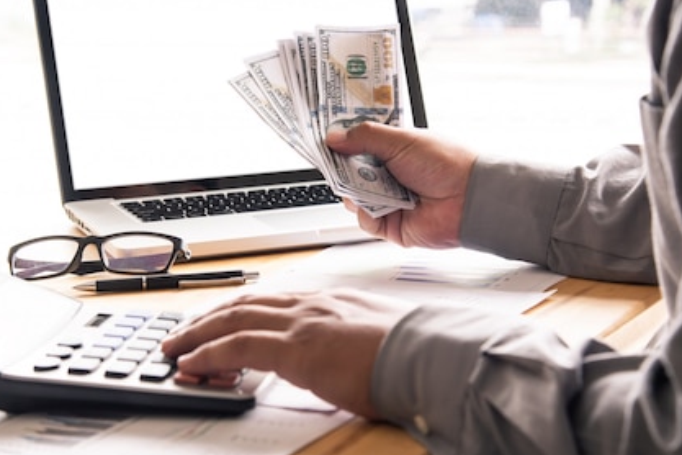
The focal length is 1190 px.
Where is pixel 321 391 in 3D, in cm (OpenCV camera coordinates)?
(-1, 11, 81)

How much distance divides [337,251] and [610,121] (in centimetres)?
116

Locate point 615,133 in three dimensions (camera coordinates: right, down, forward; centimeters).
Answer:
(53, -18, 233)

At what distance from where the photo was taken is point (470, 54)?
236 cm

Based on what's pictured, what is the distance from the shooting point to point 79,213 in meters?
1.40

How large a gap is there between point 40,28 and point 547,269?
676 millimetres

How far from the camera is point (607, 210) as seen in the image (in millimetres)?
1202

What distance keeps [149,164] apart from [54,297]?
0.49m

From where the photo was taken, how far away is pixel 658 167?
81cm

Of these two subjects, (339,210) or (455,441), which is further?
(339,210)

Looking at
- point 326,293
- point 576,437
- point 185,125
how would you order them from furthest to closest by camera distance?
point 185,125, point 326,293, point 576,437

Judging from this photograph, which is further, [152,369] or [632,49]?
[632,49]

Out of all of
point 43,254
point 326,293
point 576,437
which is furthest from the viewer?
point 43,254

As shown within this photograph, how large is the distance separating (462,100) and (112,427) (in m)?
1.75

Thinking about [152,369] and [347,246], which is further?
[347,246]

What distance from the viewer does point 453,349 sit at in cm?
79

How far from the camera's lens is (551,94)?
2.36m

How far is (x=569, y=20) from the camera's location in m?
2.26

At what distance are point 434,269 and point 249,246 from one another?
21cm

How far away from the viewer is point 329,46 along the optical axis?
1.27 metres

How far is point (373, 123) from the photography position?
4.16 ft

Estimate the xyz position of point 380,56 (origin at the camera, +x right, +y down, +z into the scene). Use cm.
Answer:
(4, -18, 129)

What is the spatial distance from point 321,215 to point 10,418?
64cm
